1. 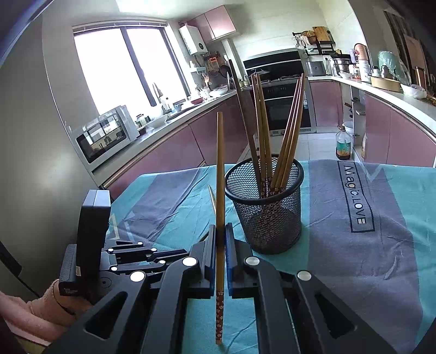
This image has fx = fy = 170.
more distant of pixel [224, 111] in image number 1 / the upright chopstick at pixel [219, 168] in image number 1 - pixel [224, 111] in image number 1
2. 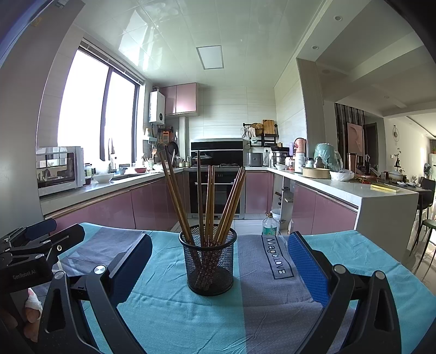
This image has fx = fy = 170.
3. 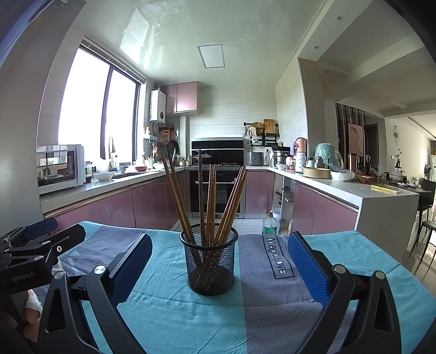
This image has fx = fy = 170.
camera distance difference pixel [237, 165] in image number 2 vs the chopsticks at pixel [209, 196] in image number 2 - 2377mm
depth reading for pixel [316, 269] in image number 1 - 159mm
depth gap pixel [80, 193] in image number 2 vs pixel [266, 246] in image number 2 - 242mm
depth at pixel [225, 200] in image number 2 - 2552mm
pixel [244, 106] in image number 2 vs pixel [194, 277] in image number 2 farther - pixel [244, 106] in image number 2
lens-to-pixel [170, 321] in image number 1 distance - 45mm
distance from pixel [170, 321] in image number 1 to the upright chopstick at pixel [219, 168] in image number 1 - 108mm
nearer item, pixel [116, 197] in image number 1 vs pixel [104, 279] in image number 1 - pixel [104, 279] in image number 1
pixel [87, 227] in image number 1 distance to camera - 109mm
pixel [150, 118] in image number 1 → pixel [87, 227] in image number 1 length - 1620mm
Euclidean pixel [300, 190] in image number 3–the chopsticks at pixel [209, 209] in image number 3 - 1133mm
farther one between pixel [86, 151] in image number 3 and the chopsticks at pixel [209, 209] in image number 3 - pixel [86, 151] in image number 3
